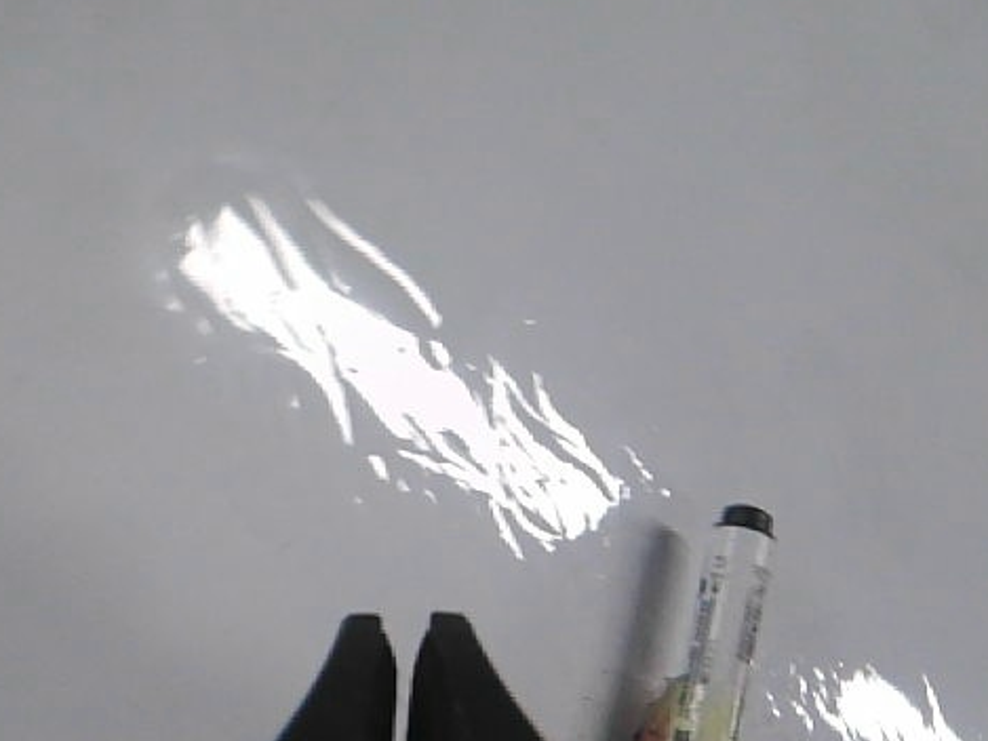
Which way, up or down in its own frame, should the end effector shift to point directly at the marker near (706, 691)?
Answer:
Down.
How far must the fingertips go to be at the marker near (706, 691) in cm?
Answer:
Around 17.8 cm.
